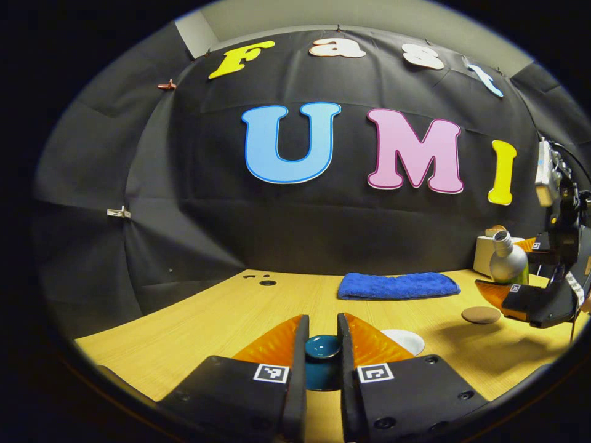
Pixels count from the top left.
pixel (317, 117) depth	57.2 centimetres
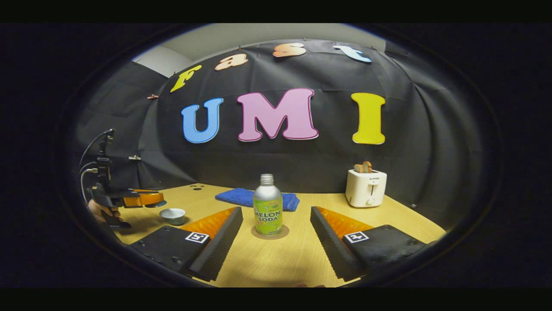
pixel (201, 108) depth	65.1 centimetres
